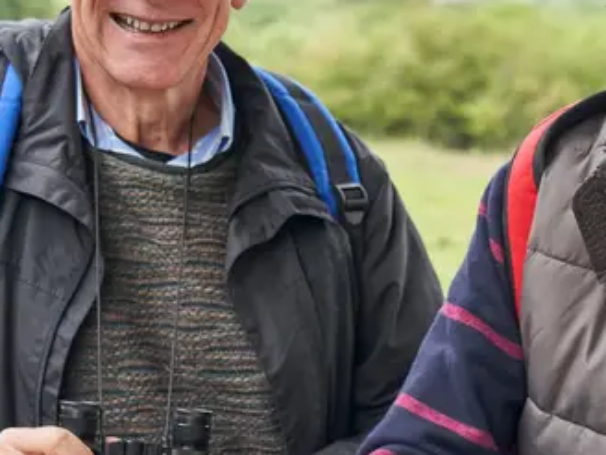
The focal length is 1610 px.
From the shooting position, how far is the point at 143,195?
235 cm

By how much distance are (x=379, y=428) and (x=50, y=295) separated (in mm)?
537

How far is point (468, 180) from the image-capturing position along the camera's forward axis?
6395 mm

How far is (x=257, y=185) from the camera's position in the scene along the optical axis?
7.58ft

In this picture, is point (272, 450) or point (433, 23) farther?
point (433, 23)

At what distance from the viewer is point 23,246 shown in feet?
7.38

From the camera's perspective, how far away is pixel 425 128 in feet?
22.0

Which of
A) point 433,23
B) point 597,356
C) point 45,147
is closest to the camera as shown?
point 597,356

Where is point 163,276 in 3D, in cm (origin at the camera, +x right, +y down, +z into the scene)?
(-20, 7, 232)

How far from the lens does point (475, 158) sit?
21.7 feet

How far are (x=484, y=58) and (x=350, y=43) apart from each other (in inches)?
24.9

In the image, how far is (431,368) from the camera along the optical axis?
1.93 m

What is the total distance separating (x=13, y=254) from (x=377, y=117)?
4.55m

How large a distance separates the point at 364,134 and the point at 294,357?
169 inches

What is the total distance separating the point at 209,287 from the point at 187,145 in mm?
228

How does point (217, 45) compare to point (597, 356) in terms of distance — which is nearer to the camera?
point (597, 356)

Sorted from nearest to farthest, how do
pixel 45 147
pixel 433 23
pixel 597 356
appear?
pixel 597 356
pixel 45 147
pixel 433 23

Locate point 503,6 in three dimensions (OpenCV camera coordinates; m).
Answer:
(0.93, -1.02, 7.41)

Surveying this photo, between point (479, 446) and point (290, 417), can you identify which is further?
point (290, 417)

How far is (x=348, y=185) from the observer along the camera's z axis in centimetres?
237

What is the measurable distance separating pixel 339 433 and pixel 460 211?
3807 mm

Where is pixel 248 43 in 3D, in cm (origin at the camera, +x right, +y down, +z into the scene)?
(-24, -80, 707)

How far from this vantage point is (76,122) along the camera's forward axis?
2.30 meters
